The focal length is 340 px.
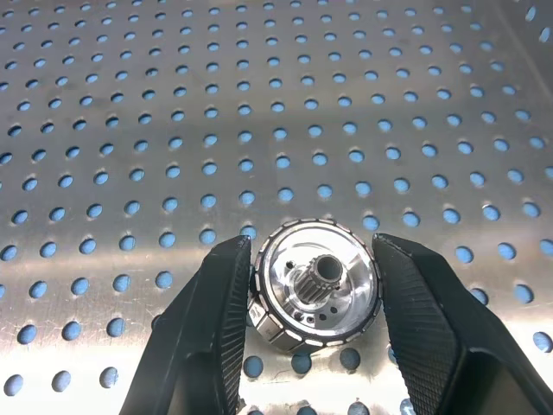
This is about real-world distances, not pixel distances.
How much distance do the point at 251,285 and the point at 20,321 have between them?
0.10 metres

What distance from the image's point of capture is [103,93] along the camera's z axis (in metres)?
0.19

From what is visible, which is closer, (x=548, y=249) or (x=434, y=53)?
(x=548, y=249)

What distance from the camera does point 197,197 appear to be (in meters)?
0.15

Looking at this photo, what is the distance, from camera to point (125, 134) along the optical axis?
0.566 ft

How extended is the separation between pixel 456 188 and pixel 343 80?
0.08m

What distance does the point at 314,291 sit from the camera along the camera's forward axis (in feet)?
0.30

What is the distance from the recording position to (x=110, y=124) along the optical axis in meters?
0.18

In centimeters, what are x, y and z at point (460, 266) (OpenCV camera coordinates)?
(7.6, 2.4, 13.6)

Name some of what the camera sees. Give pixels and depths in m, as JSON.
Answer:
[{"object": "metal roller", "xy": [316, 294], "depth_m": 0.091}]

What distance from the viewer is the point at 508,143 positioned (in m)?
0.17

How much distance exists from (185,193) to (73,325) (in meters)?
0.07

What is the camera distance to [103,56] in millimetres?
202

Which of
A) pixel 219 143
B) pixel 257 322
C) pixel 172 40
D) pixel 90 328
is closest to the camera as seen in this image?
pixel 257 322

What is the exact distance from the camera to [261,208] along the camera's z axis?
0.495ft

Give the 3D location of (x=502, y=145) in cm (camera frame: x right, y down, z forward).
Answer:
(11.3, -3.1, 16.5)

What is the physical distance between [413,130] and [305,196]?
6.7 cm

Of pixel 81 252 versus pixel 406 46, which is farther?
pixel 406 46
